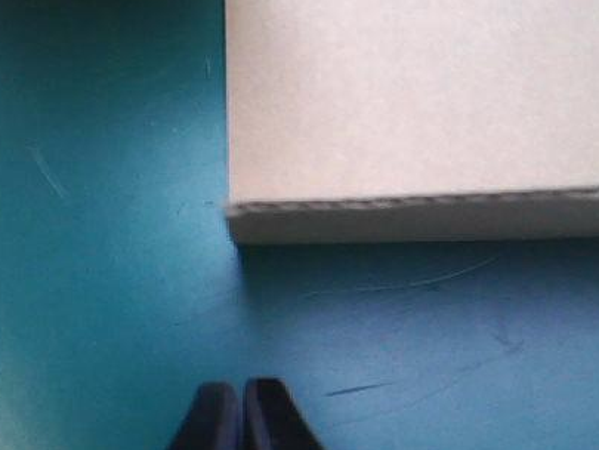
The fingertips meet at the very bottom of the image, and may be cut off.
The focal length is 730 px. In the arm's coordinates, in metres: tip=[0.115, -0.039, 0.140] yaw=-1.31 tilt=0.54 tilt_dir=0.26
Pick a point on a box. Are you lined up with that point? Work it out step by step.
Box: at (460, 73)
Where the gripper would land: (239, 413)
Gap right in the picture ≈ 0.058 m
Gap up in the picture ≈ 0.084 m
Picture right, in the arm's axes = (cos(yaw), sin(yaw)) = (cos(-1.31), sin(-1.31)) = (0.258, -0.966)
Picture up, in the arm's axes = (-sin(yaw), cos(yaw)) = (0.966, 0.258)
Move = gap right × picture right + gap up × picture up = 0.058 × (0.258, -0.966) + 0.084 × (0.966, 0.258) = (0.096, -0.034) m
New position = tip + move = (0.115, -0.039) + (0.096, -0.034) = (0.211, -0.073) m
Distance to move = √(0.096² + (-0.034)²) = 0.102 m
Lined up (within 0.02 m)? 0.102 ≥ 0.02, so no
